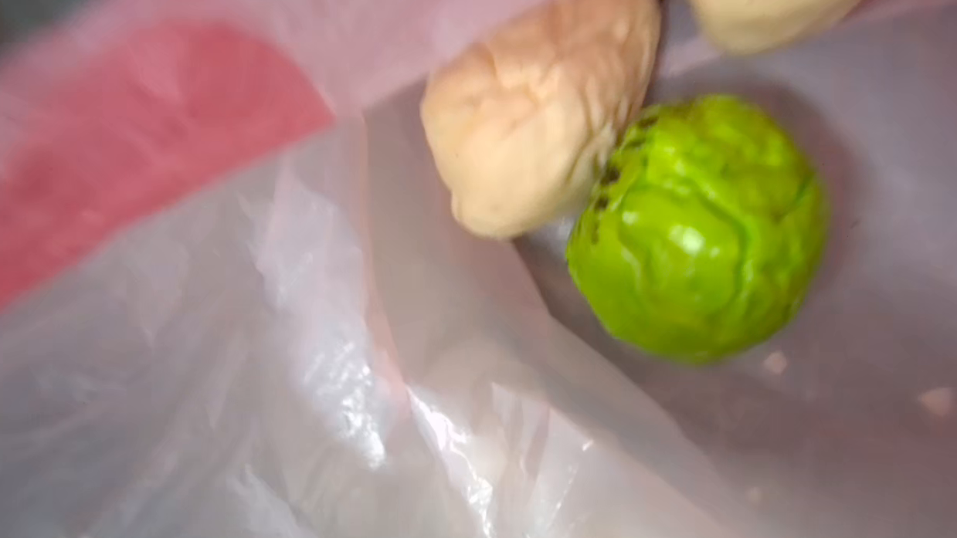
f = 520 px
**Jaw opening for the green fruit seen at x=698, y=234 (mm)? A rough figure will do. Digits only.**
59

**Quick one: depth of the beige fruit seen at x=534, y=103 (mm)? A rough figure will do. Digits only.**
143

